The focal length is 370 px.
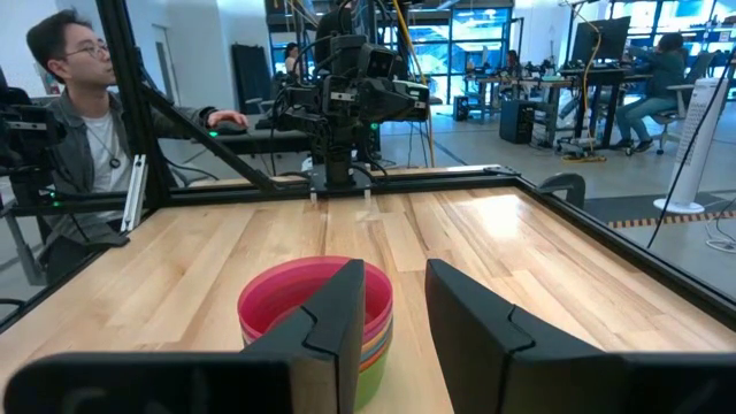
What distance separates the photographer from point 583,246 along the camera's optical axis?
527mm

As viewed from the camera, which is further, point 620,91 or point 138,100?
point 620,91

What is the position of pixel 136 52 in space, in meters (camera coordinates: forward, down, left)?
(0.647, -0.276, 0.401)

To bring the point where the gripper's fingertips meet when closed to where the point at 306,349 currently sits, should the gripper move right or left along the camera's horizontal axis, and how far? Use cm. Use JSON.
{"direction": "left", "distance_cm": 2.0}

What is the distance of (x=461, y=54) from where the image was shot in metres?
5.017

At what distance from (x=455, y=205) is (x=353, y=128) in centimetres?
23.9

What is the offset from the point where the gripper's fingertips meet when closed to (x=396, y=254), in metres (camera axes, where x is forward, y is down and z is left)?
(0.409, 0.045, -0.033)

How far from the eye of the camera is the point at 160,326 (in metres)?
0.385

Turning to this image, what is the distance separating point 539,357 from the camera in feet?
0.185

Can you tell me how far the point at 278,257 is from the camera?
1.720 feet

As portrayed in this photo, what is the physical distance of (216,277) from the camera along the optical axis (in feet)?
1.558

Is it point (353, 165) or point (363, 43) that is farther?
point (353, 165)

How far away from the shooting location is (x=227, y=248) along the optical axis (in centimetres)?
55.4

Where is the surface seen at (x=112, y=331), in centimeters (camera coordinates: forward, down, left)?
(37.8, 12.6, 25.9)

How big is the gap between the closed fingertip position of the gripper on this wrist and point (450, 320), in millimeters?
26

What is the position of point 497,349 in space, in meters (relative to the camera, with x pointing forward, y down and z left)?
(0.063, 0.024, -0.023)

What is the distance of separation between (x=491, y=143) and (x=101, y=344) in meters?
4.812

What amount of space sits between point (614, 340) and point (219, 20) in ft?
19.051

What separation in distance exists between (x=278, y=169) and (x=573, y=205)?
0.835 m

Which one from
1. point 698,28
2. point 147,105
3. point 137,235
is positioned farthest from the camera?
point 698,28

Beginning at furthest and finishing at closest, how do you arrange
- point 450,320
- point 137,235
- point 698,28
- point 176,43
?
point 176,43 → point 698,28 → point 137,235 → point 450,320

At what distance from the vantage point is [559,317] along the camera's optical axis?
38.0 centimetres

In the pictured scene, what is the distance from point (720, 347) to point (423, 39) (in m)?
5.226

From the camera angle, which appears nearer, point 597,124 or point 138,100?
point 138,100

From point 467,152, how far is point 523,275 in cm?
400.8

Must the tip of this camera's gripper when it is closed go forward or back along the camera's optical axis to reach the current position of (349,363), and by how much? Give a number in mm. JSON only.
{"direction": "back", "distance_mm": 38}

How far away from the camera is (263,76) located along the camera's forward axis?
5.147 m
